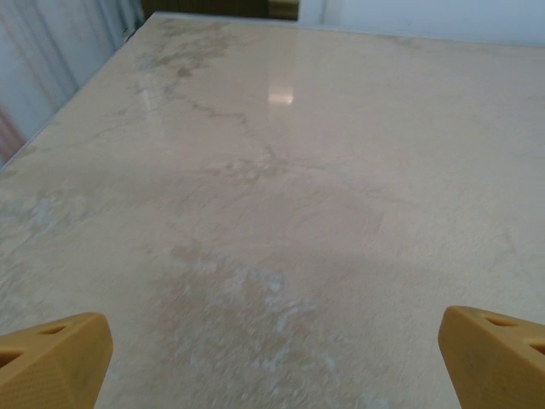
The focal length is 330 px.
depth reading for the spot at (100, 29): 428 millimetres
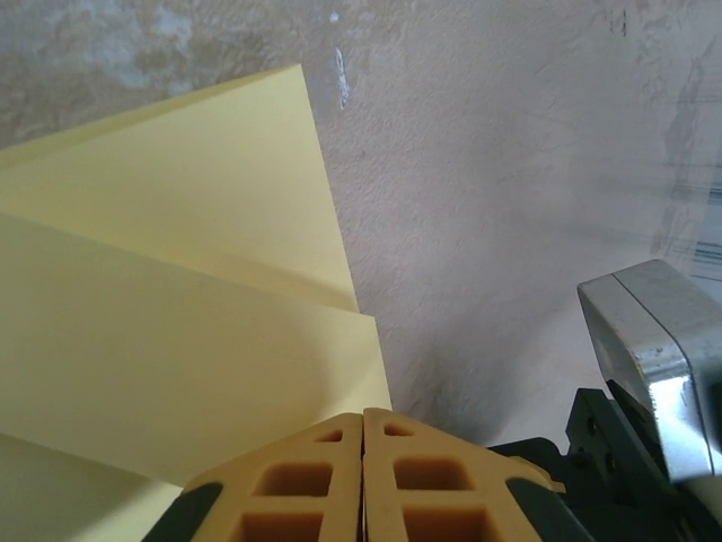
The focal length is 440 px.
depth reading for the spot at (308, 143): 95 millimetres
